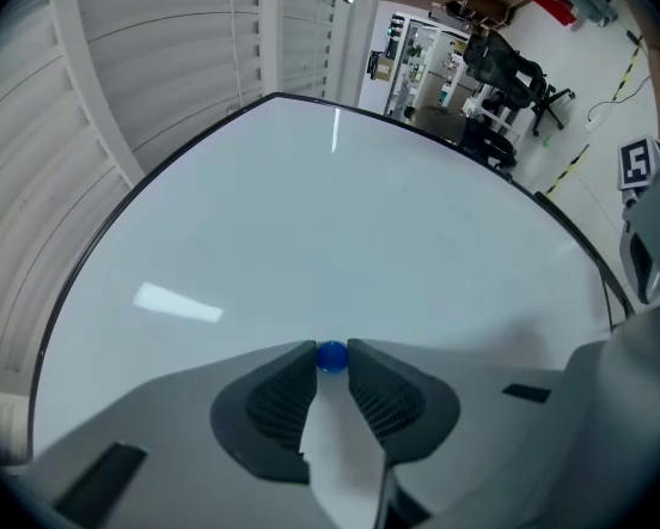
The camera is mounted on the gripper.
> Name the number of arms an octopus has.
An octopus has eight arms.
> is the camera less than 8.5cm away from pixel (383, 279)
no
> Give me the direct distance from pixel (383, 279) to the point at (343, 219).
Just about 7.3cm.
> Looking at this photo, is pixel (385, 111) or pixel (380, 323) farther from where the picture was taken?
That's pixel (385, 111).
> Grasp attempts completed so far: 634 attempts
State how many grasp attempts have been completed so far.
634 grasp attempts have been completed so far.
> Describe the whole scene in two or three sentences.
A gripper with two dark, ridged fingers holds a small, round blue object above a glossy white tabletop. Beyond the table are a black office chair, shelves with assorted items, and a pale floor with yellow-and-black striped tape. A white, panelled surface runs along the left side.
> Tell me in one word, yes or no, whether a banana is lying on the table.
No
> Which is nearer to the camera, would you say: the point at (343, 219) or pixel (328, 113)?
The point at (343, 219) is closer to the camera.
